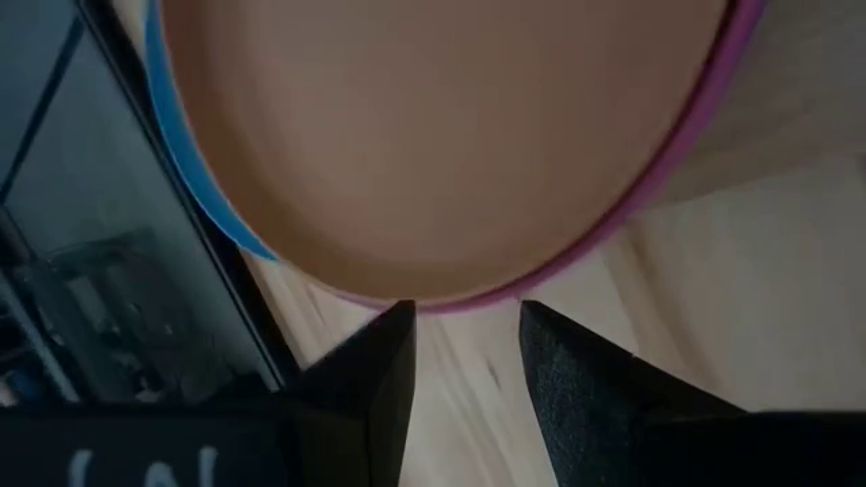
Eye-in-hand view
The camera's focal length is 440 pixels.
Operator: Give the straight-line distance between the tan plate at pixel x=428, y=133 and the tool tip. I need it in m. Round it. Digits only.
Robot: 0.09
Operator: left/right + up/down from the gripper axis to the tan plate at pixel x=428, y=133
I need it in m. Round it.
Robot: left 0.01, up 0.04
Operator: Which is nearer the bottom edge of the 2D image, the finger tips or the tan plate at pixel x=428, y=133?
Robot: the finger tips
